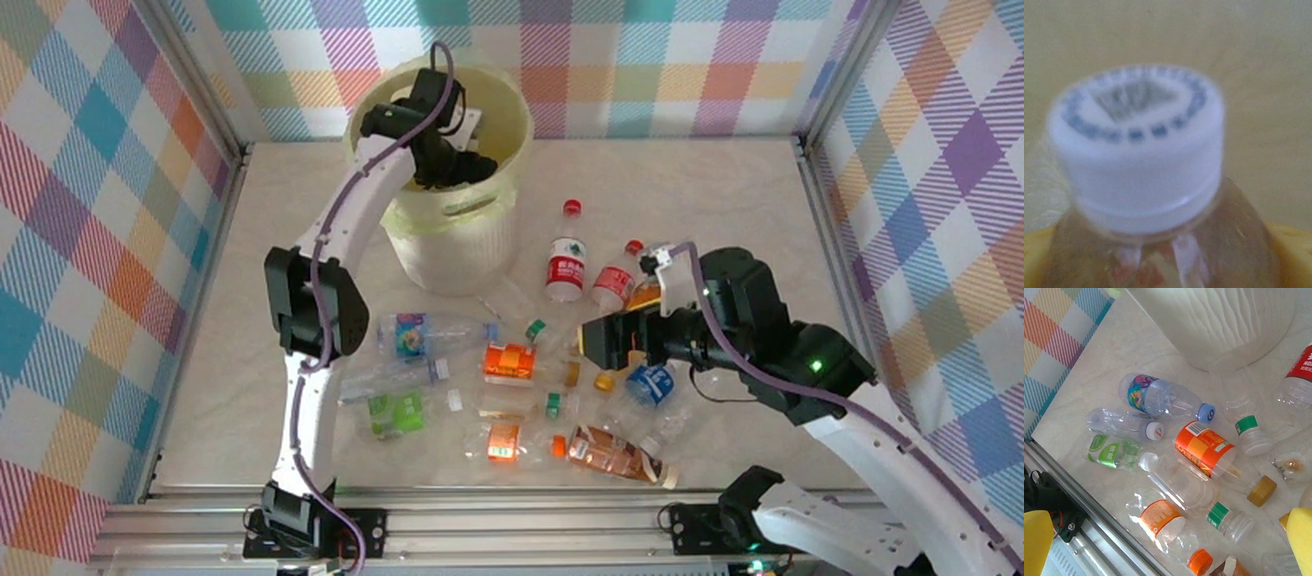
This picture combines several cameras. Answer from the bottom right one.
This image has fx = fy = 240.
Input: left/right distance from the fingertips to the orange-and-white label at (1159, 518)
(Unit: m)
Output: left by 0.011
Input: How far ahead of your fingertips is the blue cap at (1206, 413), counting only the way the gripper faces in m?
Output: 0.281
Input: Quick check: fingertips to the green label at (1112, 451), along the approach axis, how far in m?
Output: 0.297
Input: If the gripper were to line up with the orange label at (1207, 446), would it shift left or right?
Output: right
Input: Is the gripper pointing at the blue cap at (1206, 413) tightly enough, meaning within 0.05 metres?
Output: nope
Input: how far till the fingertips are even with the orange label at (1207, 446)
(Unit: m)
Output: 0.222
